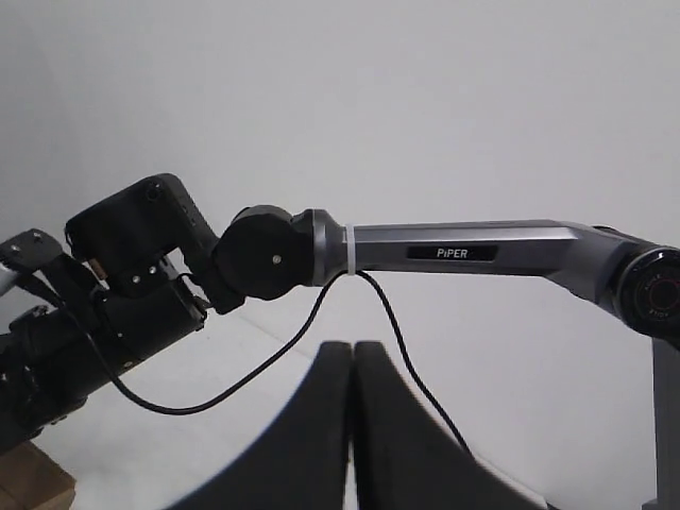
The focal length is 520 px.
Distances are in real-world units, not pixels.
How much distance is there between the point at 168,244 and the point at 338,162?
47.9 cm

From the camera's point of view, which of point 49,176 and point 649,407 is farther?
point 49,176

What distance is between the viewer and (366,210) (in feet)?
2.558

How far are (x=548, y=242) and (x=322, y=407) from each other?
11.78 inches

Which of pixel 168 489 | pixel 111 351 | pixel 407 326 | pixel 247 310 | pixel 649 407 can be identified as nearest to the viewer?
pixel 111 351

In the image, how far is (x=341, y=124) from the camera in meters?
0.772

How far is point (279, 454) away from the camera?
0.238 ft

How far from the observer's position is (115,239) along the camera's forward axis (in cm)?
32.3

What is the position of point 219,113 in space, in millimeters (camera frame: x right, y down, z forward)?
(-198, -195, 858)

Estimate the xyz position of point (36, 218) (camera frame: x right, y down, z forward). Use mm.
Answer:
(-601, -28, 1046)

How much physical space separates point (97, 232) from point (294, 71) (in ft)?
1.742

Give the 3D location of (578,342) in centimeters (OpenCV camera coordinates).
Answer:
(31.1, 14.4, 69.1)

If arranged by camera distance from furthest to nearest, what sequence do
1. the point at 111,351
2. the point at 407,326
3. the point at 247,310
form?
the point at 247,310, the point at 407,326, the point at 111,351

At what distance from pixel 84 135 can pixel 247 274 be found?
79.9 centimetres

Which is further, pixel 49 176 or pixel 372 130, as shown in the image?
pixel 49 176

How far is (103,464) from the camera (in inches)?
18.56

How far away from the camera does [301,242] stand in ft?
1.094

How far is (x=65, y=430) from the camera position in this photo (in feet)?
1.619

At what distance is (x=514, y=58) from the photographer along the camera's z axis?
0.658 meters

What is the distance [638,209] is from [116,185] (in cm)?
84.3

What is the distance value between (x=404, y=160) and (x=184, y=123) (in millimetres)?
393

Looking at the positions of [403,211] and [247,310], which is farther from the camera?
[247,310]

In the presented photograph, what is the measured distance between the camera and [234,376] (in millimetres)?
718
